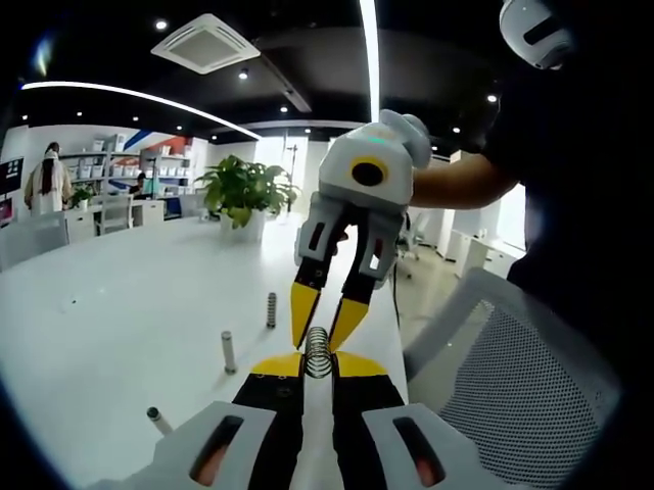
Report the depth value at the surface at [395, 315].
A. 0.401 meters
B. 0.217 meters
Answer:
A.
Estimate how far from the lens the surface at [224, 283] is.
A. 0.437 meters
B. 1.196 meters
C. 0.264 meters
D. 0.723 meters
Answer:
A.
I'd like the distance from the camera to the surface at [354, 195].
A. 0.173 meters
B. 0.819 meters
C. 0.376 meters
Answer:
A.
